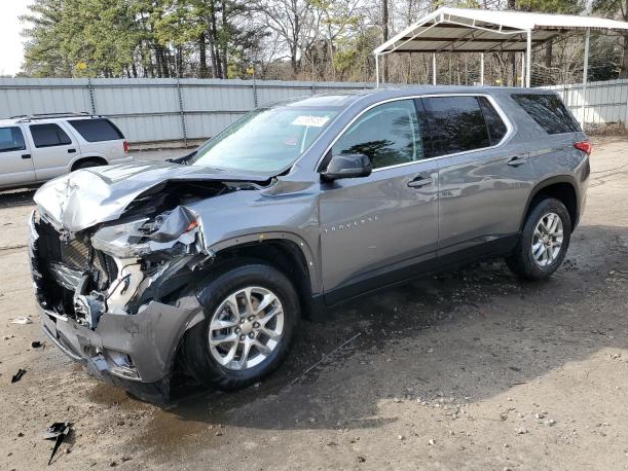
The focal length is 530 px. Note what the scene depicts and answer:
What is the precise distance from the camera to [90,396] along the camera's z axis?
11.5 feet

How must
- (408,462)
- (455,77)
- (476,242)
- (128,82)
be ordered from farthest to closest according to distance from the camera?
(455,77), (128,82), (476,242), (408,462)

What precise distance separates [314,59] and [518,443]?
42983 mm

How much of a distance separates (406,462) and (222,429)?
1073mm

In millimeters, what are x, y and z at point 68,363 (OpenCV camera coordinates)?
(-1870, 974, 4001)

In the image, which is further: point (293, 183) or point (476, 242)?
point (476, 242)

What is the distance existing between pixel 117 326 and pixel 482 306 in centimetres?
321

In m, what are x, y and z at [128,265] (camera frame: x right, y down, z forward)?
(-1.05, 0.17, 2.98)

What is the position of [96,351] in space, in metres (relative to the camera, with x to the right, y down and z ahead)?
(-1.27, 0.67, 3.06)

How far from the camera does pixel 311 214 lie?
11.5ft

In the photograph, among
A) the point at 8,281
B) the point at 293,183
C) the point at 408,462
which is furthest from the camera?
the point at 8,281

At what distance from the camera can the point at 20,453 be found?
9.67 feet

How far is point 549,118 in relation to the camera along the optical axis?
528 cm

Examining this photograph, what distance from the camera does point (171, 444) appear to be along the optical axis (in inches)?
117

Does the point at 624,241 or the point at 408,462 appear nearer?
the point at 408,462

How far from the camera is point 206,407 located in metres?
3.32

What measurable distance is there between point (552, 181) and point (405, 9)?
33585mm

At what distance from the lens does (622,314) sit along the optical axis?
4.51 metres

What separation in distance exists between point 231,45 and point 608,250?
3459cm

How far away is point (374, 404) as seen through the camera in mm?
3270

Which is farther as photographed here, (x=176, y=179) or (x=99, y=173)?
(x=99, y=173)

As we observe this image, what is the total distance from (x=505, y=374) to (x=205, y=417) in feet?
6.57

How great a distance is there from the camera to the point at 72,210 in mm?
3256
